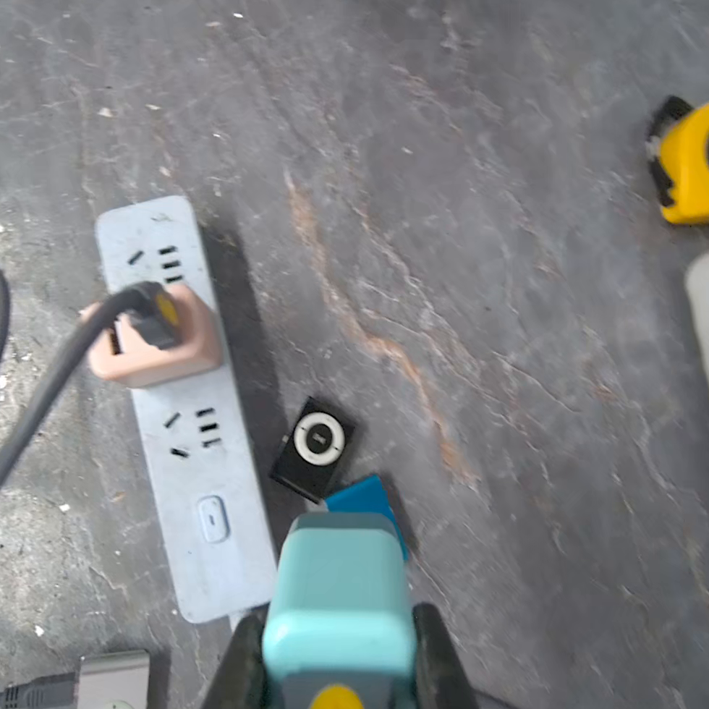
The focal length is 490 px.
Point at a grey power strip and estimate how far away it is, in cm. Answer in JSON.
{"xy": [213, 516], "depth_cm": 20.8}
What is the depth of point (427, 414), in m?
0.247
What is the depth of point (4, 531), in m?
0.229
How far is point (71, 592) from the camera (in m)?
0.228
